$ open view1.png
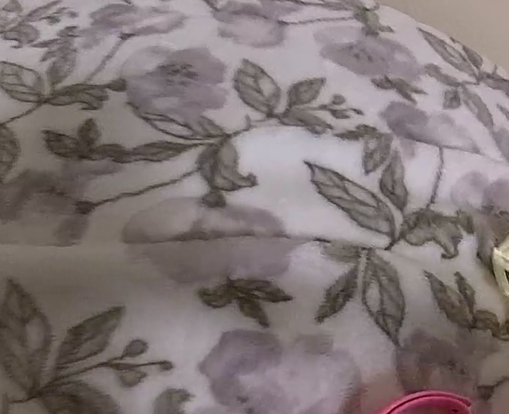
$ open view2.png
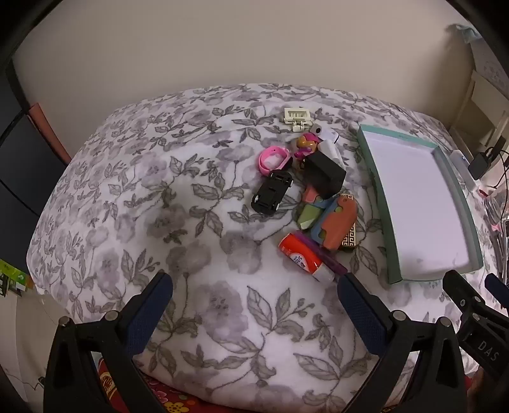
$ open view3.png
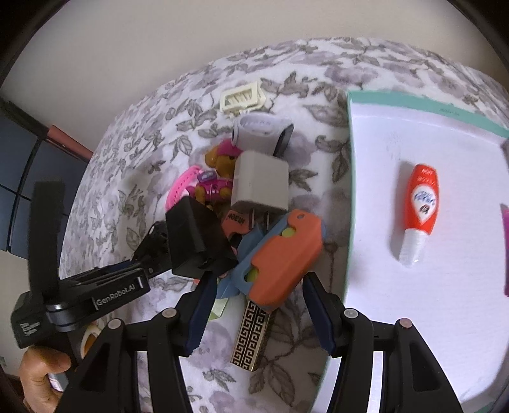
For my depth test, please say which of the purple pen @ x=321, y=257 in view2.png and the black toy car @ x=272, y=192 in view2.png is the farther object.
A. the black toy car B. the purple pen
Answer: A
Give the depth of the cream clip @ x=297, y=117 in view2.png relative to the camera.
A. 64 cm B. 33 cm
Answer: B
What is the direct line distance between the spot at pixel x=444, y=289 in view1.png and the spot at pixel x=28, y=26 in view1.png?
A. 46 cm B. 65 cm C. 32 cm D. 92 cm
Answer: C
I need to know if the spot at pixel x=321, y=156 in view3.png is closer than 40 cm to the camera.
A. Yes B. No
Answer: A
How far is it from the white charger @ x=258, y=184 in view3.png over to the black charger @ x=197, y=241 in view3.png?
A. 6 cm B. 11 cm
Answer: A
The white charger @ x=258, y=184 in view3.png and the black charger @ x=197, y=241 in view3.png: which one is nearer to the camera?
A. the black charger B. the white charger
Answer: A
